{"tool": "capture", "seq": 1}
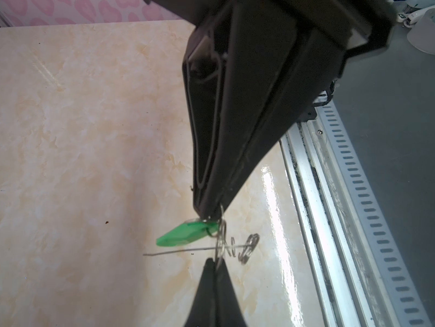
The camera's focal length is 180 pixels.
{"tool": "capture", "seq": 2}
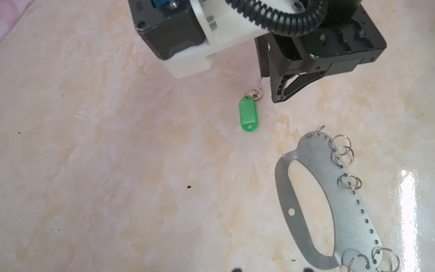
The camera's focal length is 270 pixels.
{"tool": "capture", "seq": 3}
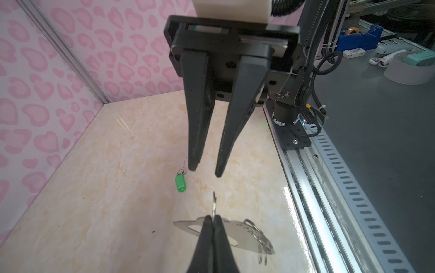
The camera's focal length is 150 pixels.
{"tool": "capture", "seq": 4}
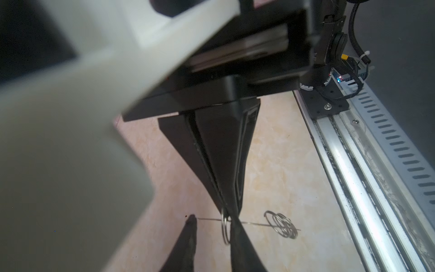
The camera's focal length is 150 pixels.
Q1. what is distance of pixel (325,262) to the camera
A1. 9.1 in.

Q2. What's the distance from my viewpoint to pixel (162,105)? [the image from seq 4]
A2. 3.0 in.

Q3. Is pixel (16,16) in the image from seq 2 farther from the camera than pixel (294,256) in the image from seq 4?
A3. Yes.

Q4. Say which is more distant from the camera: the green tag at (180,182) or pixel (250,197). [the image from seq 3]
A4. The green tag at (180,182).

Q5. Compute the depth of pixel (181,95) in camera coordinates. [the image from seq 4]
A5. 2.7 in.

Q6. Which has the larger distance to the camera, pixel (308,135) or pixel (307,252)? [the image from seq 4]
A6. Pixel (308,135).

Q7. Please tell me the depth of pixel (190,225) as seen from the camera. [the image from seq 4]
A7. 3.2 in.

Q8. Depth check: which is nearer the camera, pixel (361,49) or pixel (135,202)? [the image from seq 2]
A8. Pixel (361,49).

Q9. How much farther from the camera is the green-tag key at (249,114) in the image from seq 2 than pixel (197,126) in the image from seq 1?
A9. 9.6 in.

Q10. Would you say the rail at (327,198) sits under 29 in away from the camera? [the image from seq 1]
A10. Yes.

